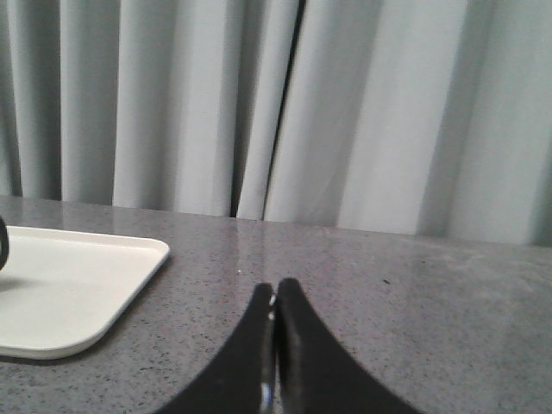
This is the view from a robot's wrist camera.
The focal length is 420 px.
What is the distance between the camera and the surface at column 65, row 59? 62.6 centimetres
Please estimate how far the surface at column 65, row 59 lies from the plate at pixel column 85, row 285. 38.7 centimetres
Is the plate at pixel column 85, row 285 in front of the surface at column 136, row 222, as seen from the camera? yes
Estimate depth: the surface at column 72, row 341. 31.4 centimetres
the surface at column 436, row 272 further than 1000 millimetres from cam no
